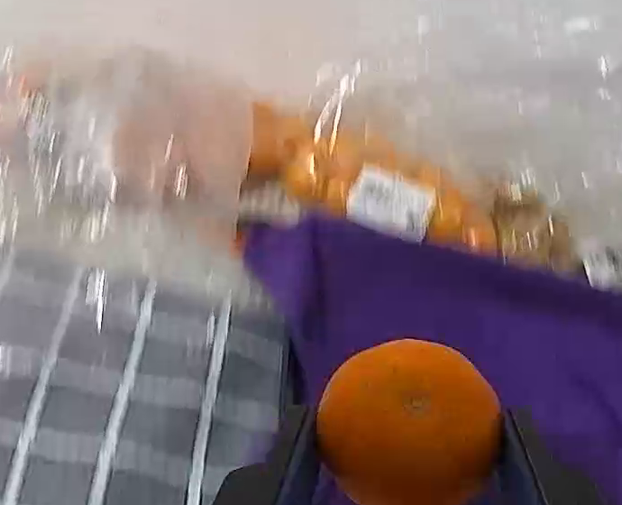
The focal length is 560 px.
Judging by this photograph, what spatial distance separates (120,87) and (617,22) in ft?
1.31

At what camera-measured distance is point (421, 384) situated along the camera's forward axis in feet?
0.36

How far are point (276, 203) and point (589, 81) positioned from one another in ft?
0.94

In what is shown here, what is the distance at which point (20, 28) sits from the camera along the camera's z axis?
42.6 cm

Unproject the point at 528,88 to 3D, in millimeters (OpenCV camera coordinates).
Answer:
(176, -138, 420)

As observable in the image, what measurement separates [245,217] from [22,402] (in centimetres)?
20.2

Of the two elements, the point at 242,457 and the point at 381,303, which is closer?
the point at 242,457

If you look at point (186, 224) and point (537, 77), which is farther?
point (537, 77)

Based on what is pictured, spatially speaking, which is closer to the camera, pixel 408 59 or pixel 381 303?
pixel 381 303

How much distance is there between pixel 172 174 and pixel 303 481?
0.25 m

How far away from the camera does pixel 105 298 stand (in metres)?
0.29

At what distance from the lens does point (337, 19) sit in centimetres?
42.0

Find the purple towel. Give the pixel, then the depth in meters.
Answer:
[561,376], 0.336 meters

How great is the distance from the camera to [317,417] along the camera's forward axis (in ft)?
0.39

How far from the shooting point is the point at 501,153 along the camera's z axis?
43.7 cm

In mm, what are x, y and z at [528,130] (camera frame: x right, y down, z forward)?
(180, -105, 433)

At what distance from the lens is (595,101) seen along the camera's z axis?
428 millimetres

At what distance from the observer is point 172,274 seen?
0.32 meters
